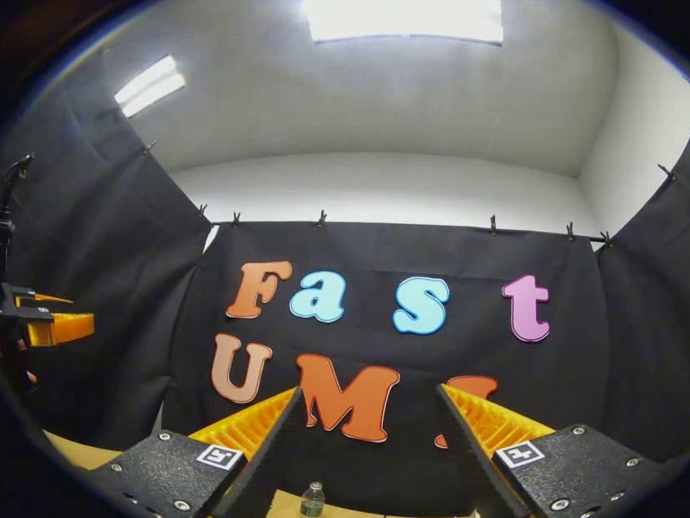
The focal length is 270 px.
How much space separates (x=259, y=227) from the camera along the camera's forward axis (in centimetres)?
106.1

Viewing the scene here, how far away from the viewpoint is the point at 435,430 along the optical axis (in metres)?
0.594

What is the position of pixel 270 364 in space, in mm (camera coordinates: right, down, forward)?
(-239, 366, 780)

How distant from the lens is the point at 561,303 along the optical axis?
2.250ft

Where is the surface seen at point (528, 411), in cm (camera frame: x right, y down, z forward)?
(53.6, 49.0, 54.5)

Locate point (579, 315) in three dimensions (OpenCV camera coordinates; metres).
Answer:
(0.776, 0.181, 0.643)

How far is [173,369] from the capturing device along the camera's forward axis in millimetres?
690

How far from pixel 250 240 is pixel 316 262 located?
30.0 cm

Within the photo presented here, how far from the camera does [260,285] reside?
91.2 cm

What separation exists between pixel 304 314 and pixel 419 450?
0.601m

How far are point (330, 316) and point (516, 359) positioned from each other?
1.956ft

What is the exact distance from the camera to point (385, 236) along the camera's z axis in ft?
3.219

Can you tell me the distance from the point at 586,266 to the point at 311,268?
1020 millimetres

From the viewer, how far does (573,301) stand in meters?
0.675

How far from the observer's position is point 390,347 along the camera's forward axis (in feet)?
2.456

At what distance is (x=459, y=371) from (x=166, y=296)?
967 millimetres

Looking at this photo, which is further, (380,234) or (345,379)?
(380,234)

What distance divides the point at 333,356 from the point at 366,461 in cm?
38.7

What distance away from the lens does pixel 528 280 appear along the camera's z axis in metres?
0.756

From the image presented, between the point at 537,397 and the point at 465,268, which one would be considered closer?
the point at 537,397
